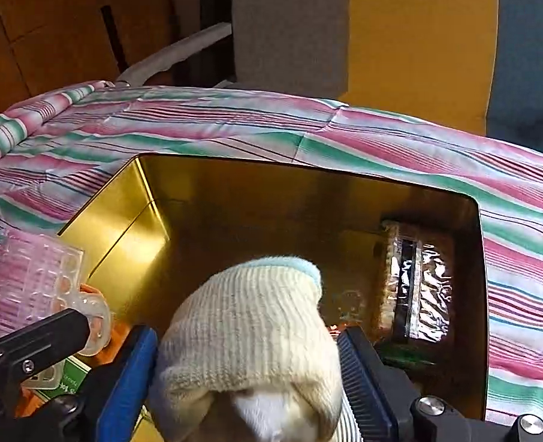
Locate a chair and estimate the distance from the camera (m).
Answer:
(426,12), 0.706 m

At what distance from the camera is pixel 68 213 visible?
33.5 cm

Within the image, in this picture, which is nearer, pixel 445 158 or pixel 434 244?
pixel 434 244

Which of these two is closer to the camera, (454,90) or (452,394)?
(452,394)

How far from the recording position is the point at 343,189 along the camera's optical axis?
0.249m

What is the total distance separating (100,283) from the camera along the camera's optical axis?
0.259 meters

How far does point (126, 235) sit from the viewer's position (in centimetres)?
29.6

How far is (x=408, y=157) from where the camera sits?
0.332m

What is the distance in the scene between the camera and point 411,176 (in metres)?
0.316

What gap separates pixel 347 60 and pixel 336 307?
81.4 cm

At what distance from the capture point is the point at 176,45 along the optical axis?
2.868 ft

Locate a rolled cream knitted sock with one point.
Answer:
(246, 330)

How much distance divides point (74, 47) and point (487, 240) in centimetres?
128.2

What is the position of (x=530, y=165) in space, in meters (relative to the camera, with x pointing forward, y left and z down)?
(0.309, -0.267, -0.059)

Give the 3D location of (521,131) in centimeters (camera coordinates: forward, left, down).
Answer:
(71.1, -59.4, -21.5)

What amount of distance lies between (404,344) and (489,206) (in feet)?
0.573

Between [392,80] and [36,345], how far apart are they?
91.6cm

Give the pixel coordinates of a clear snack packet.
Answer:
[417,288]

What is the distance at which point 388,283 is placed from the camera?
205 mm

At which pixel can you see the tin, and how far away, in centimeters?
[246,198], 28.7 centimeters

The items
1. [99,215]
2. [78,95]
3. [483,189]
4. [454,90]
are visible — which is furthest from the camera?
[454,90]
